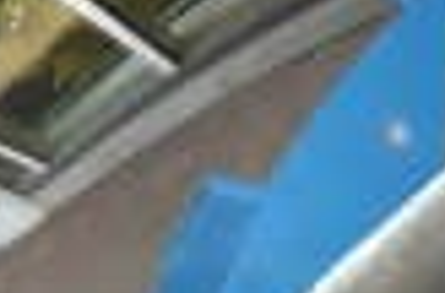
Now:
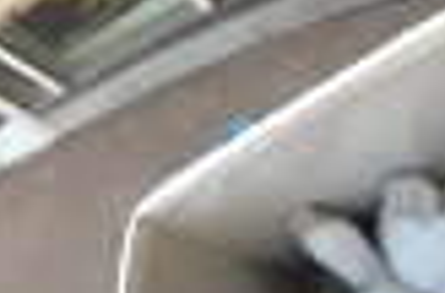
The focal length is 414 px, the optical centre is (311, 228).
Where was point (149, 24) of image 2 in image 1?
[119, 93]
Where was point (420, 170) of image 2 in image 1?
moved
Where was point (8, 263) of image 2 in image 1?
out of view
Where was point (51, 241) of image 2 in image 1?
out of view
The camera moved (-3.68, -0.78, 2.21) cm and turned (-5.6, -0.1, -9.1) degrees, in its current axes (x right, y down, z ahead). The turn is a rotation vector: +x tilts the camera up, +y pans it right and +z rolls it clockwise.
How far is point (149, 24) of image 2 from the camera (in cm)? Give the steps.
Match in image 1: (119, 93)
Lens distortion: too large to triangulate
Depth by eye ≈ 172.0 cm
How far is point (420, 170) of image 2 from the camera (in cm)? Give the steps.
Match in image 1: it moved, so can't triangulate
Depth by eye ≈ 20.6 cm
